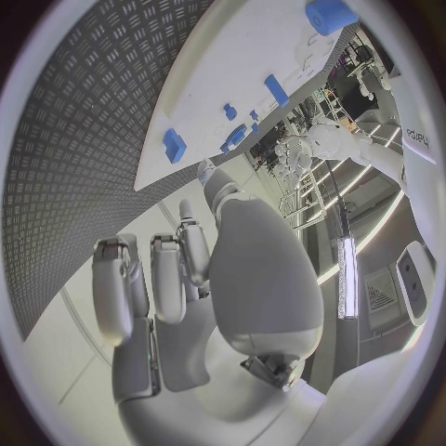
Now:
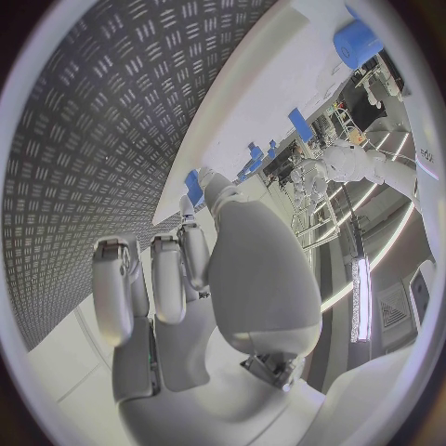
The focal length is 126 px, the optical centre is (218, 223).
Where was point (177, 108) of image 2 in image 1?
[153, 65]
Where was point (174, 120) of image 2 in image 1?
[150, 76]
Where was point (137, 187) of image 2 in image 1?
[117, 141]
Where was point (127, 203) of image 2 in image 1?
[108, 159]
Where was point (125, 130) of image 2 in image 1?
[109, 82]
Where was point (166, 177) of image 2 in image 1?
[145, 135]
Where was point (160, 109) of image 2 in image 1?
[138, 65]
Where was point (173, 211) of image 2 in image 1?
[155, 177]
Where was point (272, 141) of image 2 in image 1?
[253, 112]
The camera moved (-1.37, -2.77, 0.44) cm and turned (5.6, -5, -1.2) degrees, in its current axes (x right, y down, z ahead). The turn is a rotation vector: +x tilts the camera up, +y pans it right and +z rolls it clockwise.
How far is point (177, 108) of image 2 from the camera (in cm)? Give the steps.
Match in image 1: (153, 65)
Lens distortion: too large to triangulate
Depth by eye ~ 6.0 cm
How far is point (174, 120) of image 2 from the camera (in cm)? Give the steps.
Match in image 1: (150, 76)
Lens distortion: too large to triangulate
Depth by eye ~ 6.5 cm
